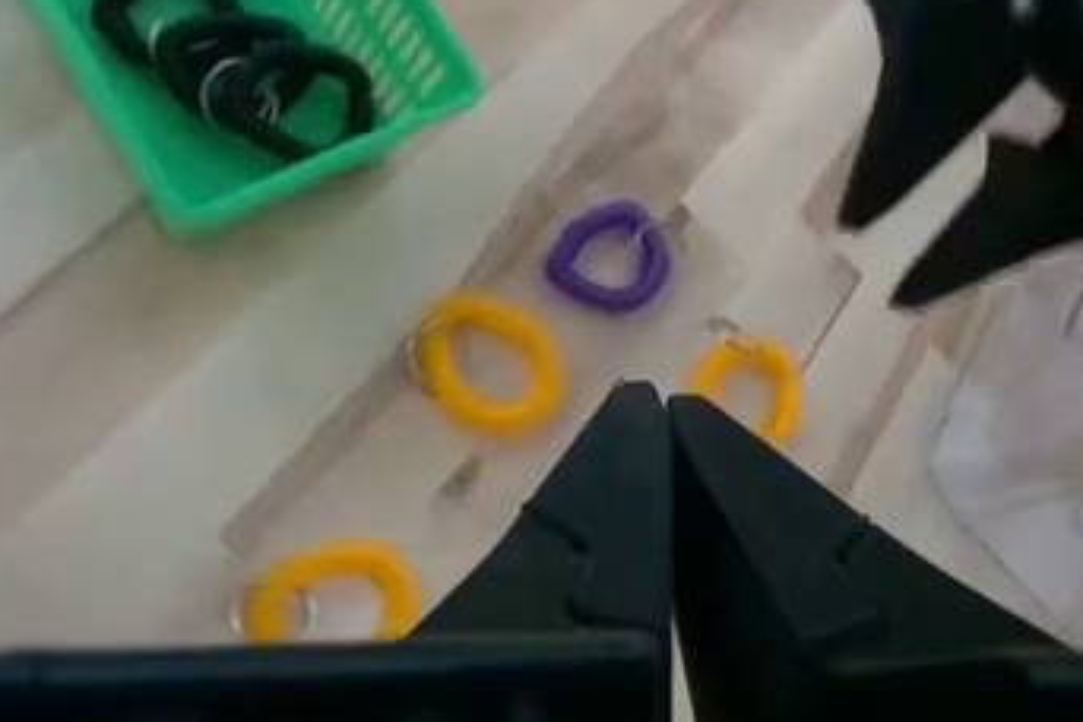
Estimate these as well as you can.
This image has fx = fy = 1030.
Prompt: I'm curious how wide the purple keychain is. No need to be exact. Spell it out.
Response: Four centimetres.

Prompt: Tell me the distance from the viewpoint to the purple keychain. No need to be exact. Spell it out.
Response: Forty-two centimetres.

